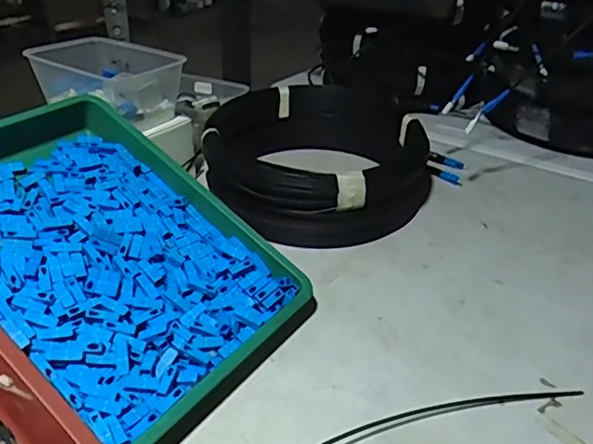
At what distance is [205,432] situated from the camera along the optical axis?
40.3 centimetres

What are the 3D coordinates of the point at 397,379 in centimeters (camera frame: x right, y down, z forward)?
(8.1, 12.6, 44.4)

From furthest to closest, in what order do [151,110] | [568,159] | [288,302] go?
[568,159], [151,110], [288,302]

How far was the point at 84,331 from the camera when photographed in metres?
0.416

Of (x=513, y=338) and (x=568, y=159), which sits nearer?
(x=513, y=338)

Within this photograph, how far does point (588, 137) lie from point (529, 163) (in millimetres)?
81

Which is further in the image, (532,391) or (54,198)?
(54,198)

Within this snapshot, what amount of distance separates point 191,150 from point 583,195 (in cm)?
49.3

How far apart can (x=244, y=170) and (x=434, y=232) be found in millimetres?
224

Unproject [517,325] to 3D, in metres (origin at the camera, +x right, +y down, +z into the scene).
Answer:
(0.200, 0.094, 0.503)

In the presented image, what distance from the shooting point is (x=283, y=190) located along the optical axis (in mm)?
566

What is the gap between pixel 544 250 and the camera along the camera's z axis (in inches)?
23.48

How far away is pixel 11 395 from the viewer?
14.87 inches

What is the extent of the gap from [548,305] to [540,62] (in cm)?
35.5

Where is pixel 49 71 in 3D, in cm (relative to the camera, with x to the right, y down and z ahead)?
(-29.7, -18.2, 65.8)

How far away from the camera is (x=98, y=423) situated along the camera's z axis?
0.368 m

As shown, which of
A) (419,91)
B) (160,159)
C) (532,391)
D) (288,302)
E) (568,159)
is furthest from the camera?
(419,91)

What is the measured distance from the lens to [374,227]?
0.600m

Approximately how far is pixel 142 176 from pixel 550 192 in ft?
1.638

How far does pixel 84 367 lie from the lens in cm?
39.9

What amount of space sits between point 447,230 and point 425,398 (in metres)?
0.248

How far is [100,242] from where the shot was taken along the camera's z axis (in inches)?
18.65

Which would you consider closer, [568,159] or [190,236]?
[190,236]
